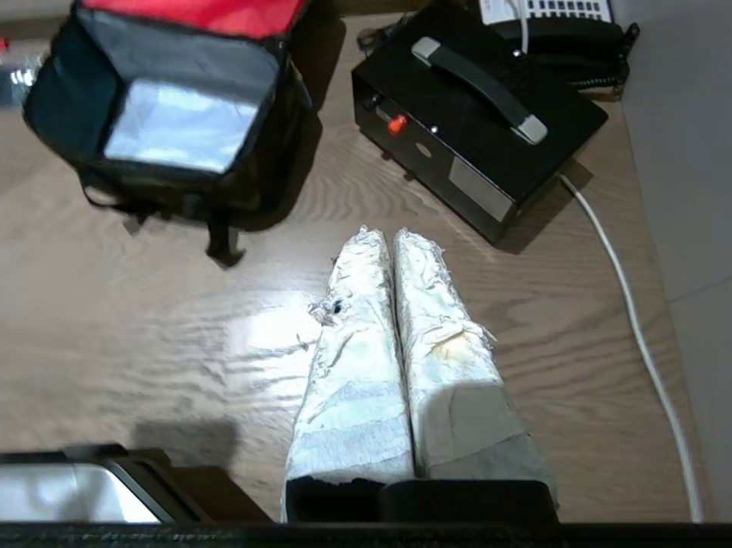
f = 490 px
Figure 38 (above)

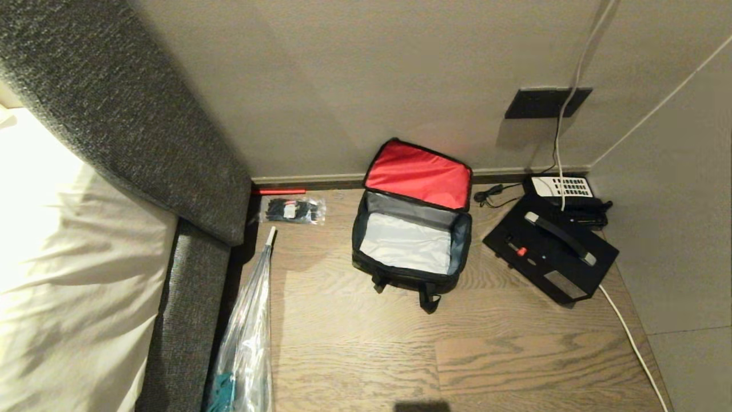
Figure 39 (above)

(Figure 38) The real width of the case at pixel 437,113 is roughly 28.5 centimetres.
